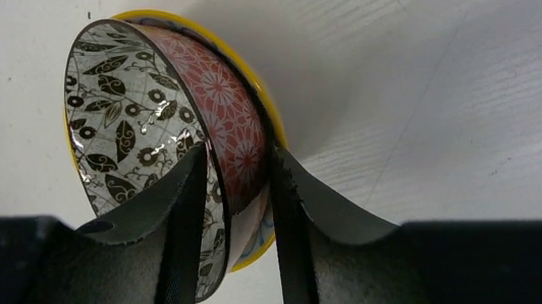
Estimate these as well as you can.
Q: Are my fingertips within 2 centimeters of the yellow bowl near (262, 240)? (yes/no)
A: no
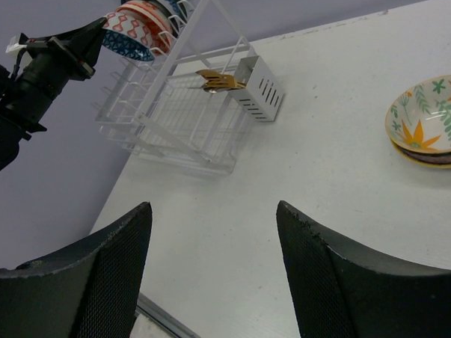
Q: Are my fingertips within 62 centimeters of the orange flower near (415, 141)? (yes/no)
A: yes
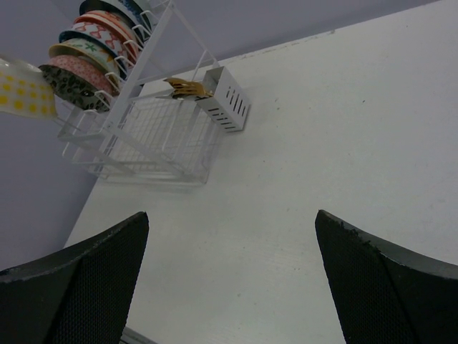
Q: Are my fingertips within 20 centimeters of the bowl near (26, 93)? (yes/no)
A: no
